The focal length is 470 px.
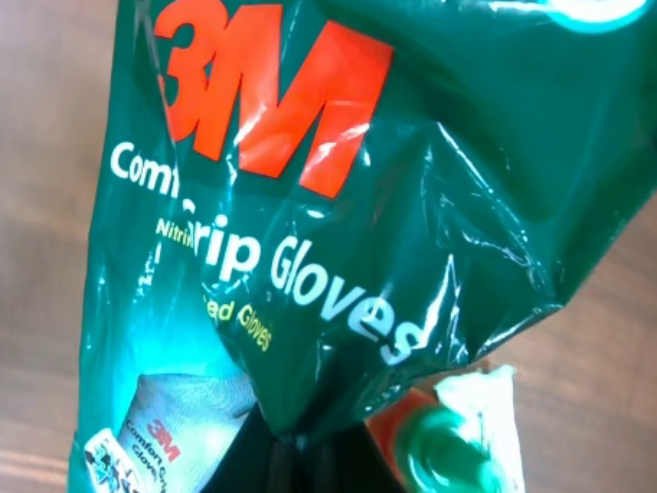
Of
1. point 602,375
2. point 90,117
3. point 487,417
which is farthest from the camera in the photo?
point 602,375

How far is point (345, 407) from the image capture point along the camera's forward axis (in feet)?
0.25

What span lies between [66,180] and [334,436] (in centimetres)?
30.3

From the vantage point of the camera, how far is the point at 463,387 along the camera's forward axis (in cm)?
38.6

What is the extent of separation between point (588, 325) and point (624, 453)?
5.35 inches

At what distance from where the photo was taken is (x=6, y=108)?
297 mm

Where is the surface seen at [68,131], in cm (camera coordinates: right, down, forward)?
(-17.8, -7.8, 31.1)

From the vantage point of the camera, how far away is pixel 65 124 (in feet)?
1.02

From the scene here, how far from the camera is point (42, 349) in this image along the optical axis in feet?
0.95

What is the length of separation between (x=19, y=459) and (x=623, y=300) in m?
0.56

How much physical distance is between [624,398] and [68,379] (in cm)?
52.0

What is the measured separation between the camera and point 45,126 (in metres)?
0.30

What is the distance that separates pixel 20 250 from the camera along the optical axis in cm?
29.1

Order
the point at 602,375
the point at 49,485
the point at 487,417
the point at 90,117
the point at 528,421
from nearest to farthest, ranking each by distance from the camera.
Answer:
the point at 49,485 → the point at 90,117 → the point at 487,417 → the point at 528,421 → the point at 602,375

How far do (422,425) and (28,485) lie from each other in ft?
0.85

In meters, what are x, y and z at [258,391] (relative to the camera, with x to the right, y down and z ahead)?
(-0.012, 0.026, 0.082)

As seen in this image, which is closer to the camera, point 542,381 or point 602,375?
point 542,381

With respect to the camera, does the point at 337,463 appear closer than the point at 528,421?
Yes

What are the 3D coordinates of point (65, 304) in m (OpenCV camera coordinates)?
(-0.173, 0.038, 0.298)

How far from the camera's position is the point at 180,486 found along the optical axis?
9.7 centimetres

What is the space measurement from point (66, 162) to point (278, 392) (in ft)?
0.97

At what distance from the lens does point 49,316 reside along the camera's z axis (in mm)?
293

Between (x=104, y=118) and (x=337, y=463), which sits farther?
(x=104, y=118)
